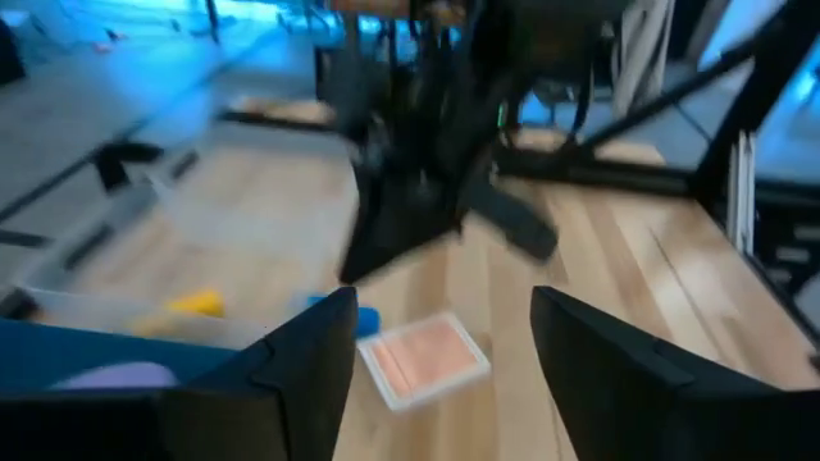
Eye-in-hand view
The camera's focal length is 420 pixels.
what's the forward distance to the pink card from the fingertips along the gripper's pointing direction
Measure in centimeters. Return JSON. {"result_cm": 19.8}
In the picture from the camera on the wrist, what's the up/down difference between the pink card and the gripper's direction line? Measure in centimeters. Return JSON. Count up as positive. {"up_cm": -16.4}
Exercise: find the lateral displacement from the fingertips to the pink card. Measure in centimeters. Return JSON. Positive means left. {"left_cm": 0.2}
